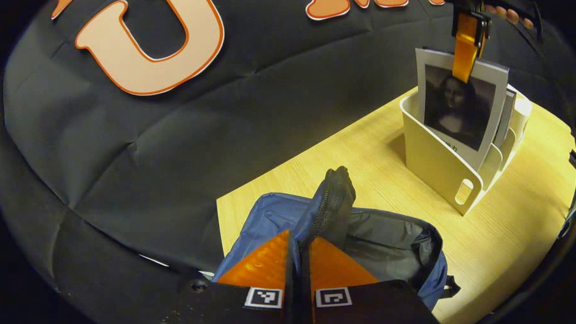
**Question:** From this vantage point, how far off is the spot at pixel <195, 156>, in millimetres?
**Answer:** 503 millimeters

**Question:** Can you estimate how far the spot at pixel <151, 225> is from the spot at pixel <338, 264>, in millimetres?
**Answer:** 607 millimeters

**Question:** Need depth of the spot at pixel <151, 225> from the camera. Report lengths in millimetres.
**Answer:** 485 millimeters

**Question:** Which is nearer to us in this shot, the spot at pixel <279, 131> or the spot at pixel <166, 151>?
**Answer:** the spot at pixel <166, 151>

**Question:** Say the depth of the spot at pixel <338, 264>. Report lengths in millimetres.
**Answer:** 96 millimeters

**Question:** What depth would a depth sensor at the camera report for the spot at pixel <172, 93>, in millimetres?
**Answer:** 372 millimeters

